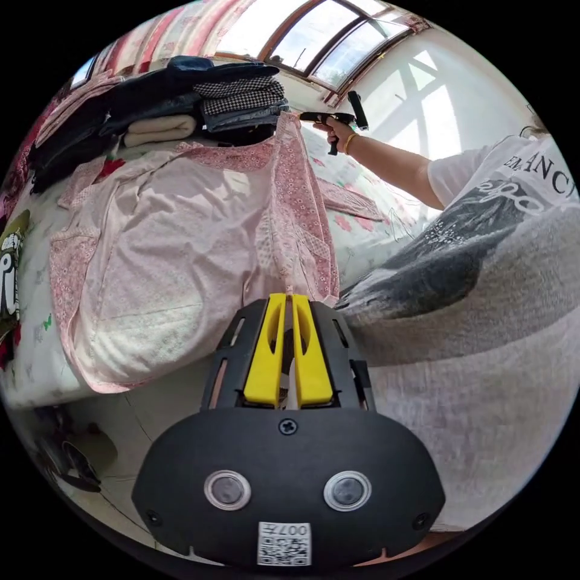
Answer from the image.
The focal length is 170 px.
Prompt: How far off is point (x=234, y=222) from whoever took this picture, in millimeters? Tell me briefly.
Response: The depth is 378 millimetres.

Prompt: How far is point (x=257, y=365) from point (x=165, y=297), in millimeters? Tell me briefly.
Response: Estimated: 296 millimetres.

Prompt: Point (x=165, y=297) or point (x=262, y=161): which one is nearer the camera? Tell me briefly.
Response: point (x=165, y=297)

Prompt: Which of point (x=203, y=336) and point (x=258, y=185) is the camera farther from? Tell me briefly.
Response: Probably point (x=258, y=185).

